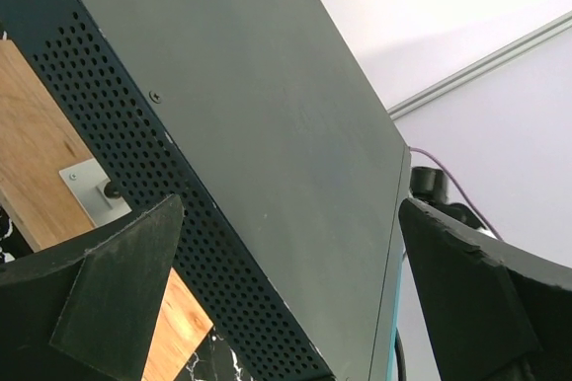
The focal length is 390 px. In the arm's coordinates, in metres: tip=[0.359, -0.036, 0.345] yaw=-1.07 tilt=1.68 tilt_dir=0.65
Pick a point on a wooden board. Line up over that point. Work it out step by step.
Wooden board: pixel (30, 142)
Where the gripper would land: (225, 242)
Error right in the picture: about -0.061 m
Error up in the picture: about 0.233 m
Picture right, in the arm's axes = (cos(yaw), sin(yaw)) = (cos(-1.07), sin(-1.07)) = (0.480, -0.877)
Picture up, in the arm's axes = (-sin(yaw), cos(yaw)) = (0.877, 0.480)
Move = error right * picture right + error up * picture up = -0.061 * (0.480, -0.877) + 0.233 * (0.877, 0.480) = (0.175, 0.165) m
New position = tip + move = (0.359, -0.036) + (0.175, 0.165) = (0.534, 0.129) m
Distance to move = sqrt(0.175^2 + 0.165^2) = 0.241 m
Lined up before the move (within 0.02 m)? 0.241 >= 0.02, so no
